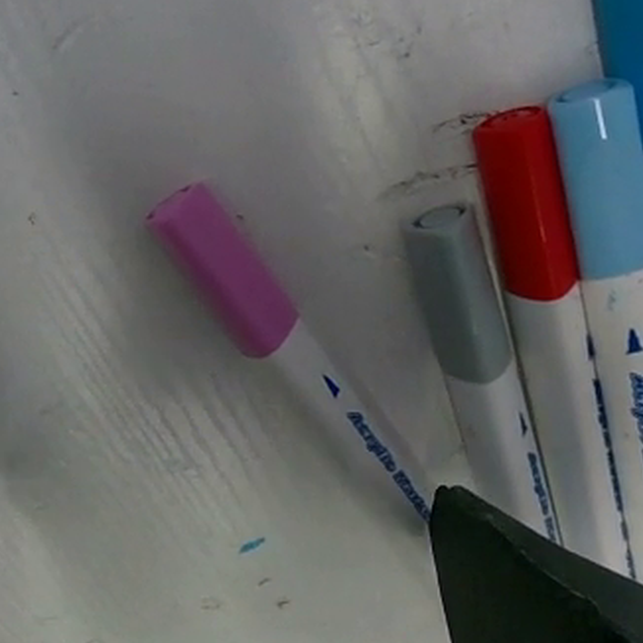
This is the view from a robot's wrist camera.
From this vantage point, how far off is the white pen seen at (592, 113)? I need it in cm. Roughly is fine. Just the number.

12

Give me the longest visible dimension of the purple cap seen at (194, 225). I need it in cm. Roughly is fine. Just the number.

3

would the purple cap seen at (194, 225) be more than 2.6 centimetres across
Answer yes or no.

No

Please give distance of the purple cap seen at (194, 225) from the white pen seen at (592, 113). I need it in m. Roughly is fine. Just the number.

0.06

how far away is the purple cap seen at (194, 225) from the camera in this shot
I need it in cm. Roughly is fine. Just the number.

13

